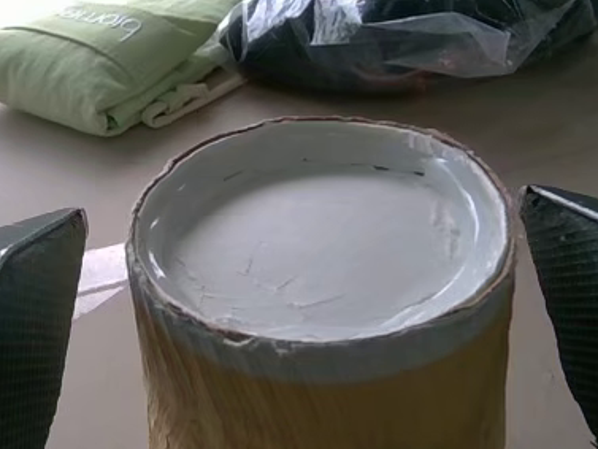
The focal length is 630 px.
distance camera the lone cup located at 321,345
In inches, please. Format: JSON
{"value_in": 2.7}
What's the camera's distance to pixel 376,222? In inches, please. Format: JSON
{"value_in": 3.4}
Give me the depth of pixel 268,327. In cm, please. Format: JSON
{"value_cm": 7.0}
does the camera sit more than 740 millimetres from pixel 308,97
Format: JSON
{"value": false}
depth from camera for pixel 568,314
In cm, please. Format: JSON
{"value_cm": 8.9}
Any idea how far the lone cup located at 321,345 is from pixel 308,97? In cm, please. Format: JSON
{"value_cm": 25.3}
